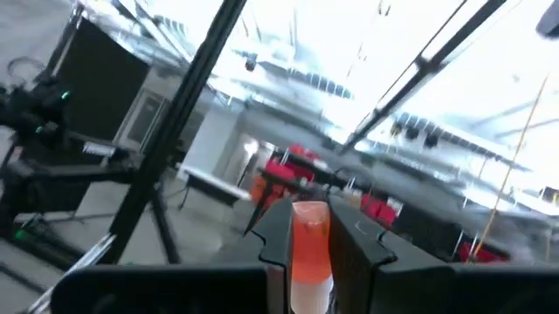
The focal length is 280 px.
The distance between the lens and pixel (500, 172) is 4.09 meters.
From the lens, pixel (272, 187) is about 2.75 meters away.
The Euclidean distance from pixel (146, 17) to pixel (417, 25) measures 3.45 meters.
